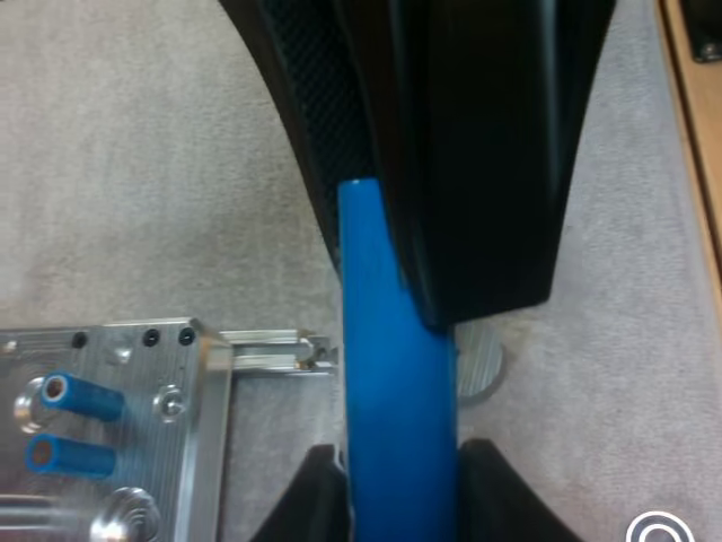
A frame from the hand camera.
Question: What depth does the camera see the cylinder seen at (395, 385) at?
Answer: ~8.4 cm

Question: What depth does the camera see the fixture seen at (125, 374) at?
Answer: ~37.3 cm

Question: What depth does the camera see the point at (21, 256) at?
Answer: ~48.7 cm

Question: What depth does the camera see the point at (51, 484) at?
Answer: ~36.4 cm

